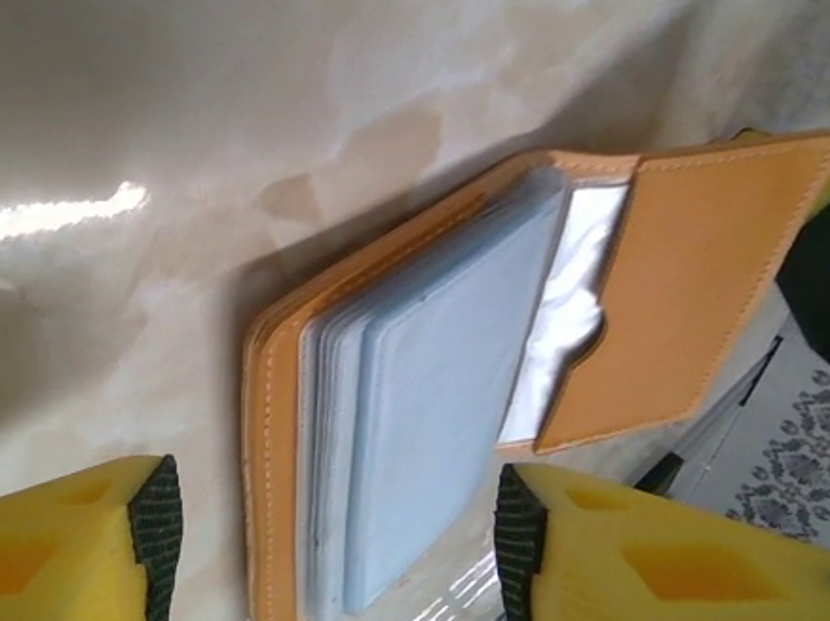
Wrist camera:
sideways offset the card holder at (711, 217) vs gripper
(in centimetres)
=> The off-center distance of the card holder at (711, 217) from the gripper centerline is 8.7 cm right.
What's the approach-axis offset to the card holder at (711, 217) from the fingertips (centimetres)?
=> Along the tool axis, the card holder at (711, 217) sits beyond the tool tip by 8.8 cm.
